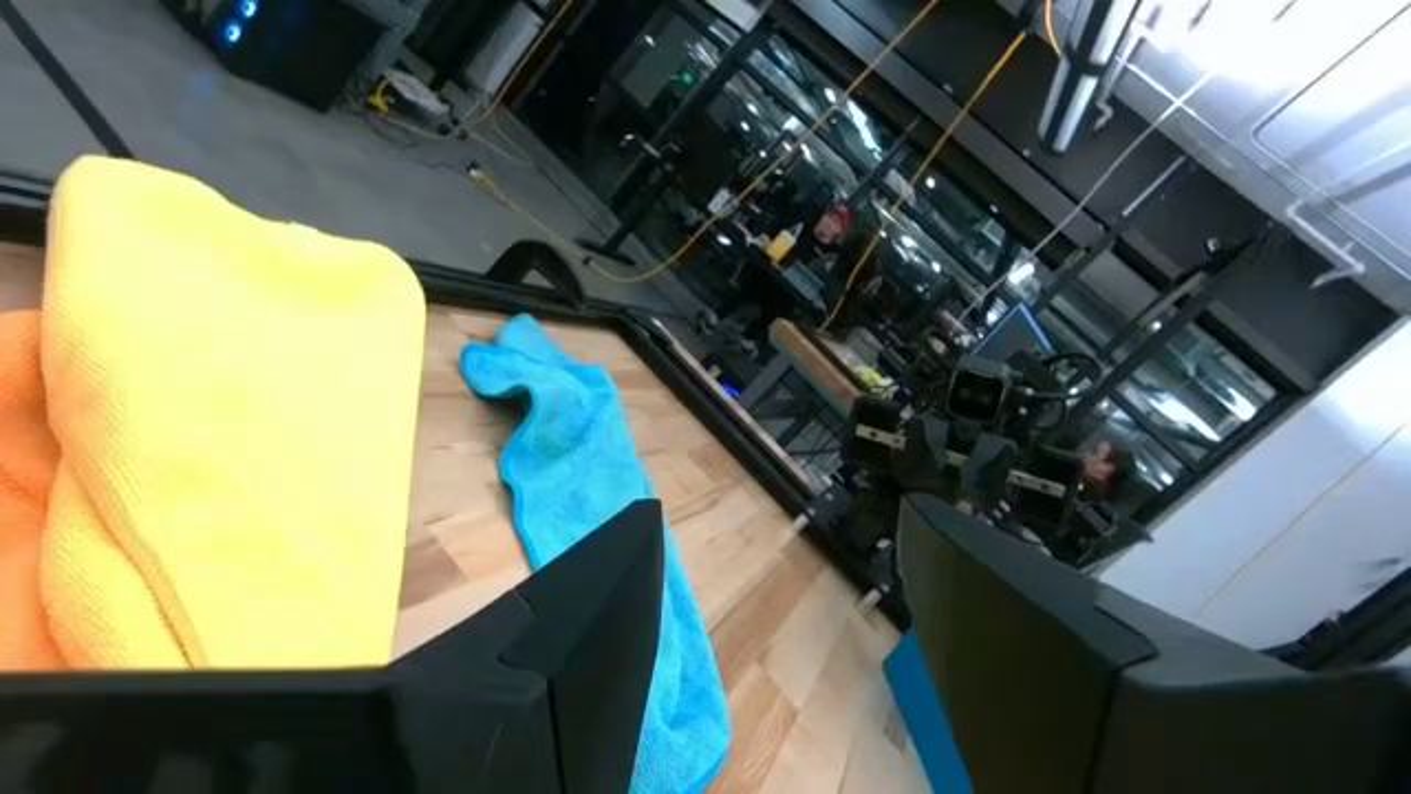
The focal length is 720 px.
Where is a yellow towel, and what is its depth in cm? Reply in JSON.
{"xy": [237, 320], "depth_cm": 35.3}
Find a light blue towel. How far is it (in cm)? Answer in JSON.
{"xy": [569, 466], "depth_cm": 48.4}
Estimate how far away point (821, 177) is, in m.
4.369
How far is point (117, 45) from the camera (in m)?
2.525
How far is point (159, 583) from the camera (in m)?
0.218
